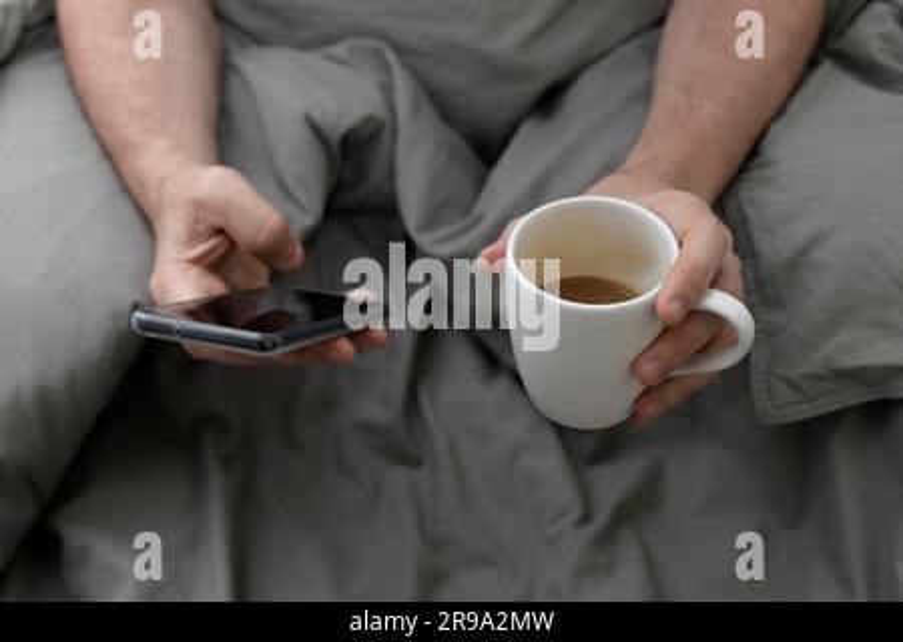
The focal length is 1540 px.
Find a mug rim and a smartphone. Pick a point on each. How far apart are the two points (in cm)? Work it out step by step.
Mug rim: at (592, 201), depth ≈ 77.1 cm
Smartphone: at (257, 319), depth ≈ 75.7 cm
Gap in the image plane ≈ 17.6 cm
Depth gap = 77.1 - 75.7 = 1.4 cm
Straight-line distance = sqrt(gap in the image plane^2 + depth gap^2) = sqrt(17.6^2 + 1.4^2) = 17.7 cm
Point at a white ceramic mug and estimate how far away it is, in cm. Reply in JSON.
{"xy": [598, 330], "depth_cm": 72.3}
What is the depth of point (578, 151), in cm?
89.5
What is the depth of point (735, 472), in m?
0.820
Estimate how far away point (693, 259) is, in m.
0.728
